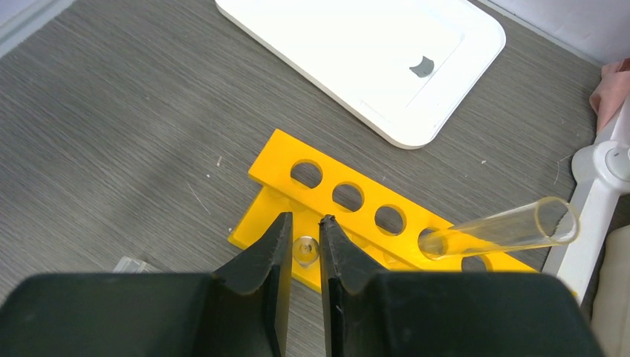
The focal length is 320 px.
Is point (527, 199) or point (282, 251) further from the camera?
point (527, 199)

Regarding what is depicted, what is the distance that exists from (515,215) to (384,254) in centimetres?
10.1

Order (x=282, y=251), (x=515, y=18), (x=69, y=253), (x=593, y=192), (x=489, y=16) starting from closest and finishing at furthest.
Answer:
(x=282, y=251) → (x=69, y=253) → (x=593, y=192) → (x=489, y=16) → (x=515, y=18)

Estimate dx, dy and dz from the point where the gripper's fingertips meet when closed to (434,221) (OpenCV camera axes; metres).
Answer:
(0.086, 0.008, 0.066)

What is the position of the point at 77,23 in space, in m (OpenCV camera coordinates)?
(-0.250, -0.170, 0.341)

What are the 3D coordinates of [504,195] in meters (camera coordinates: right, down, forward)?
(0.199, 0.013, 0.328)

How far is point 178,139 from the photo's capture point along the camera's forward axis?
0.310 metres

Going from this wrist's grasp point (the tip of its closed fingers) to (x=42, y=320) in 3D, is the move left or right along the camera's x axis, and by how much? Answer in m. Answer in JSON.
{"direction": "left", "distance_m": 0.023}

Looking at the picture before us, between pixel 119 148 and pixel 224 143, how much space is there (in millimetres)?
97

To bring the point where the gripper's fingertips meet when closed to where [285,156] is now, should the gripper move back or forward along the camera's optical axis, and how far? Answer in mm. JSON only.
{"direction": "forward", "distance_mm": 70}

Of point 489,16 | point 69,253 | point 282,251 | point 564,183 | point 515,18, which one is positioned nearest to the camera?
point 282,251

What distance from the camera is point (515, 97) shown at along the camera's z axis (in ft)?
1.211

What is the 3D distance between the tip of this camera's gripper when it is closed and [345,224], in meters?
0.066

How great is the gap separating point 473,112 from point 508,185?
0.088 meters

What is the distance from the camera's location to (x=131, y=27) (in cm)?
34.5

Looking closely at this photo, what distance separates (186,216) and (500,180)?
1.029 ft

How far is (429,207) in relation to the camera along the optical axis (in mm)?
315

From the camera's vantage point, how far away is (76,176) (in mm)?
289

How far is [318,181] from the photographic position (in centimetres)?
31.0

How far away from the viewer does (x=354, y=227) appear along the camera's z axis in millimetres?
209

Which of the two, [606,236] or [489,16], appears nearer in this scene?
[606,236]

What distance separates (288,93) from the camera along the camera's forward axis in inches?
13.36

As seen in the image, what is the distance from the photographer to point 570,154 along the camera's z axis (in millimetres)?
352

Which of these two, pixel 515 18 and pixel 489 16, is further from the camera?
pixel 515 18

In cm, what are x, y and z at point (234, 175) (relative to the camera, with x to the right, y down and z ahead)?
(-7.3, -0.6, 30.5)

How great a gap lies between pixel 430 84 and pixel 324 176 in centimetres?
21.1
